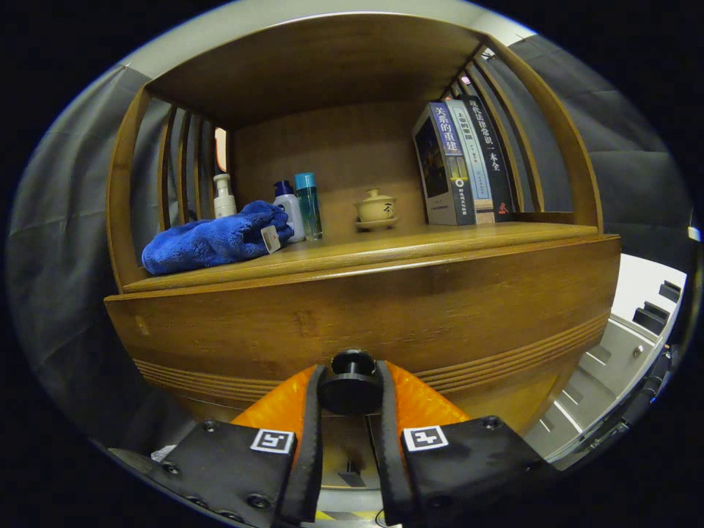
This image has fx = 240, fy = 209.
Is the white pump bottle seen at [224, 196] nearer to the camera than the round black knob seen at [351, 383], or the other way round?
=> Measured from the camera, the closer of the round black knob seen at [351, 383] and the white pump bottle seen at [224, 196] is the round black knob.
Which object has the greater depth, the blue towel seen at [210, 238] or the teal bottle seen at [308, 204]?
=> Between the blue towel seen at [210, 238] and the teal bottle seen at [308, 204], the one lying at greater depth is the teal bottle.
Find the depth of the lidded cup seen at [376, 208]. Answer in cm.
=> The depth of the lidded cup seen at [376, 208] is 45.7 cm.
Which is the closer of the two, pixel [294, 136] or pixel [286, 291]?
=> In the depth comparison of pixel [294, 136] and pixel [286, 291], the closer one is pixel [286, 291].
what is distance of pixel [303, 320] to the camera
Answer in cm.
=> The z-distance from the camera to pixel [303, 320] is 15.7 cm.
